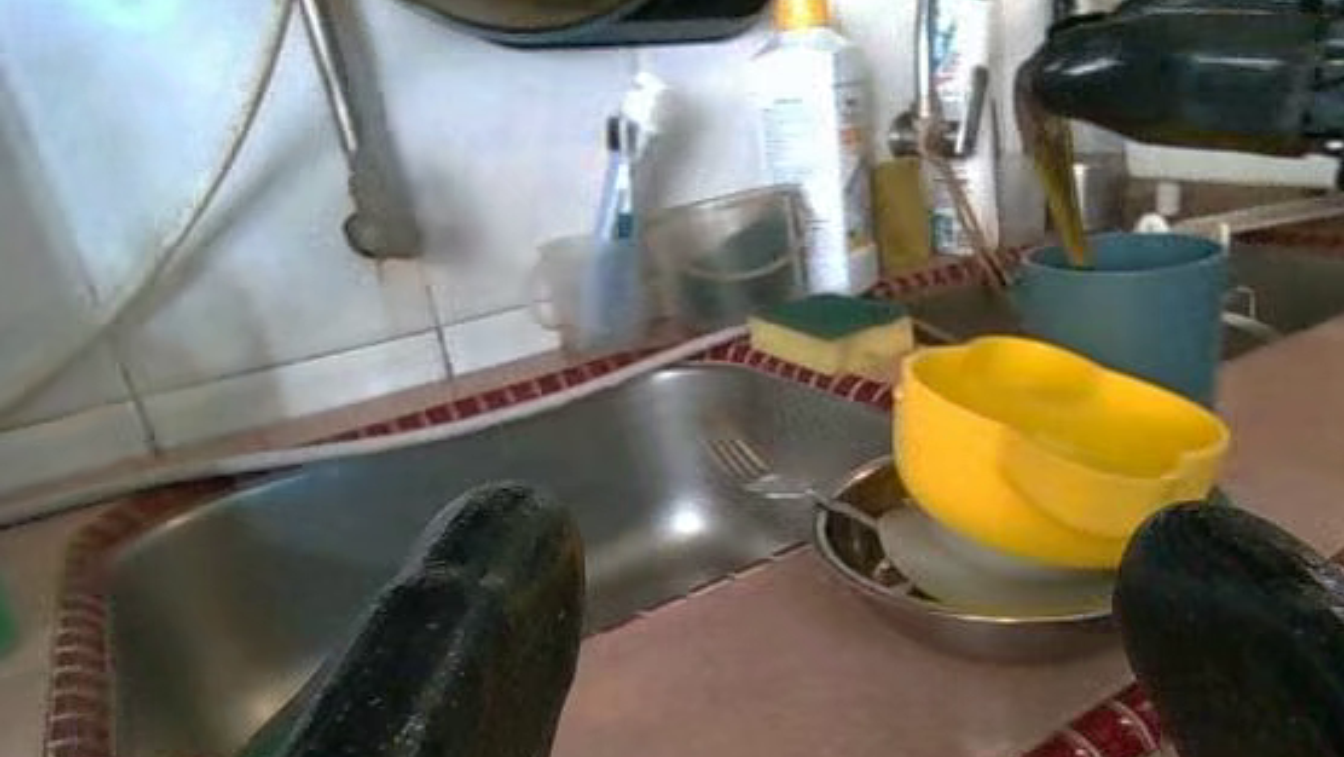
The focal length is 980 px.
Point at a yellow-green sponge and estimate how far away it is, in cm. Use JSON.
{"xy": [830, 334], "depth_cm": 61.8}
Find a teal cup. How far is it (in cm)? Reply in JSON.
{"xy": [1130, 310], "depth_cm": 37.5}
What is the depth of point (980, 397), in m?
0.380
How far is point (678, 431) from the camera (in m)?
0.707
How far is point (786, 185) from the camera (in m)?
0.757
